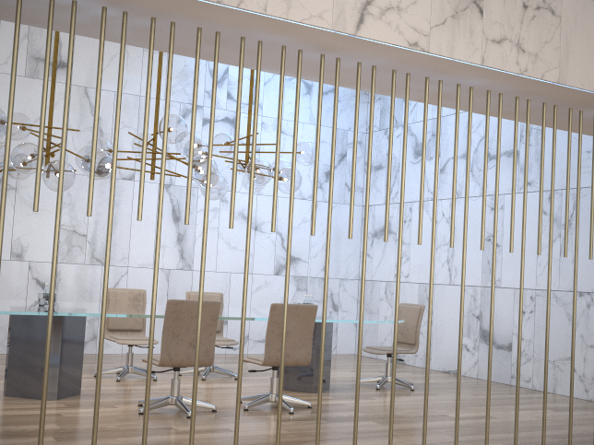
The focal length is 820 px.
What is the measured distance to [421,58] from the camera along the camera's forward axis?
4567mm

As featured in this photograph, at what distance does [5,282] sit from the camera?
10966mm

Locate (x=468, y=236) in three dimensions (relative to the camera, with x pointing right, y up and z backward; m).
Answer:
(2.41, -0.19, -11.48)

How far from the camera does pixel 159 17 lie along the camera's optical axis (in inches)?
162

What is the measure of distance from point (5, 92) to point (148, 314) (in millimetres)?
5253

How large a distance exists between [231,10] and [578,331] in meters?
7.17

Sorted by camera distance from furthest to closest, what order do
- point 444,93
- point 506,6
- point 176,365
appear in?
point 176,365
point 444,93
point 506,6

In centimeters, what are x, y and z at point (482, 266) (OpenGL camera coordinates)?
(255, -61, -1117)

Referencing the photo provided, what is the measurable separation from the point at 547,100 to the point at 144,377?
583cm

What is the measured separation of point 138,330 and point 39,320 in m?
2.16

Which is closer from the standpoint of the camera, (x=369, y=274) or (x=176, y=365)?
(x=176, y=365)

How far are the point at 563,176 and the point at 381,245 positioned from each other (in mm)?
3868

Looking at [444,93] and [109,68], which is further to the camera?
[109,68]

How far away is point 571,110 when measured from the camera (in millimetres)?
5362

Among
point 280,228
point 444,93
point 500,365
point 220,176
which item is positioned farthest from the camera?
point 280,228

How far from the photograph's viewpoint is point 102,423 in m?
6.50

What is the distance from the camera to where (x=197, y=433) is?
20.6 feet

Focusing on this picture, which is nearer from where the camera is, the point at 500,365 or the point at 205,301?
the point at 205,301

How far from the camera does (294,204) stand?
1320cm

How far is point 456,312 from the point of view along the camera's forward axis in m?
11.6

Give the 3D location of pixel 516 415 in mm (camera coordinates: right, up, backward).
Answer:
(1362, -1199, -5047)

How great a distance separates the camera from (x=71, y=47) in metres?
3.75

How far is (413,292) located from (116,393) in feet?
18.7
